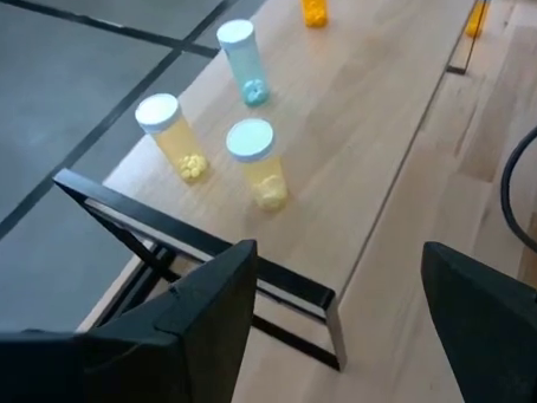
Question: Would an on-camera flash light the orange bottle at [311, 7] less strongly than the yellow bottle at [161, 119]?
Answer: Yes.

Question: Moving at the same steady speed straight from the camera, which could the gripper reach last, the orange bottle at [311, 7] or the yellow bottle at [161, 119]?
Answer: The orange bottle.

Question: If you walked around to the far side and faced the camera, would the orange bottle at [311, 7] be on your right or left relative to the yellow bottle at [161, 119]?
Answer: Left.

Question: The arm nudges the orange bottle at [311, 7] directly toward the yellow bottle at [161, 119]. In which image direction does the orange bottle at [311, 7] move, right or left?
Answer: Left.

